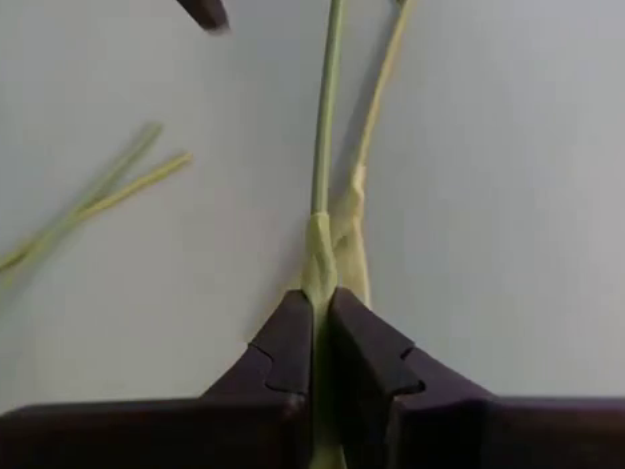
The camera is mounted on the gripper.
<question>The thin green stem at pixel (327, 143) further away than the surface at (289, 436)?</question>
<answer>yes</answer>
